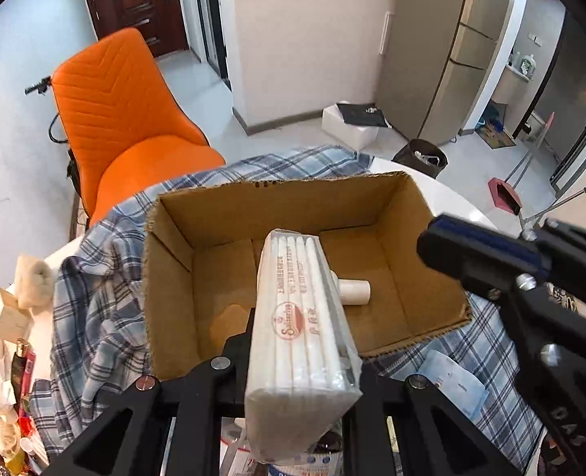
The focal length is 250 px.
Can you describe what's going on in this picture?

A black gripper is holding a long, white, plastic-wrapped pack over an open box on a table with a checked cloth, with a chair and a tiled floor behind.

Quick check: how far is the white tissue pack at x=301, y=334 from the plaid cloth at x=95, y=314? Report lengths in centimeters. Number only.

26.4

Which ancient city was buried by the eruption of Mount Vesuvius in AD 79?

Pompeii

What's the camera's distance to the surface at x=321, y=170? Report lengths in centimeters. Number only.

29.7

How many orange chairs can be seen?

One

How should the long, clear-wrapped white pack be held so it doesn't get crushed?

Gently, around its middle

